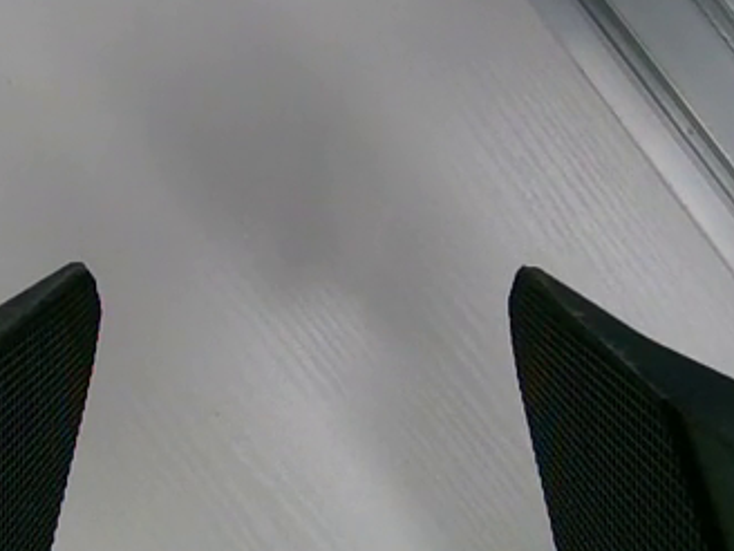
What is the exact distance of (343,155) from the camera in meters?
0.277

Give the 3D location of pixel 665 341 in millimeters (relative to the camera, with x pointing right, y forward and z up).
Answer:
(91, 278, -20)

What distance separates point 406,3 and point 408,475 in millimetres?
150

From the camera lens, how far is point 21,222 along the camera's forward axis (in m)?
0.287

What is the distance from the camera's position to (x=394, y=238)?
11.01 inches

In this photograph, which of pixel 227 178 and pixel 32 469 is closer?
pixel 32 469

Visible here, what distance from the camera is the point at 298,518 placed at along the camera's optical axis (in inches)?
11.60

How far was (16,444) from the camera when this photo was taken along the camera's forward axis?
0.111 m

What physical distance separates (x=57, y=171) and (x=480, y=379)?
0.504ft

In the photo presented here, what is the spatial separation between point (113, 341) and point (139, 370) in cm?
1.3

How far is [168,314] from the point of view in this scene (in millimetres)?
288

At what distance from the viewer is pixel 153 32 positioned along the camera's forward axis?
10.83 inches

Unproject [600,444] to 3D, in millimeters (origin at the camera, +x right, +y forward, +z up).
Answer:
(28, 110, -20)

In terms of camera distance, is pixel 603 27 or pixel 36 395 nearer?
pixel 36 395

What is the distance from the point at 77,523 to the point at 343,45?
18.3 centimetres

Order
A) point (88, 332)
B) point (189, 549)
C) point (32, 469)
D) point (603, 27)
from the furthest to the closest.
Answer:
point (189, 549), point (603, 27), point (88, 332), point (32, 469)

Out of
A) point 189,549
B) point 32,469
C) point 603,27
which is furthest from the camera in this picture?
point 189,549

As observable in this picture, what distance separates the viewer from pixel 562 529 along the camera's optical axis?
0.127 m

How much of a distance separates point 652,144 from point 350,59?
0.318 ft

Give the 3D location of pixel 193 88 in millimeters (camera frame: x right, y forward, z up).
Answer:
(-56, 277, 60)

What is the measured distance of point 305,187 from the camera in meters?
0.279

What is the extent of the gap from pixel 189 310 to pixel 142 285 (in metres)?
0.018

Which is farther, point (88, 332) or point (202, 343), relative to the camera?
point (202, 343)
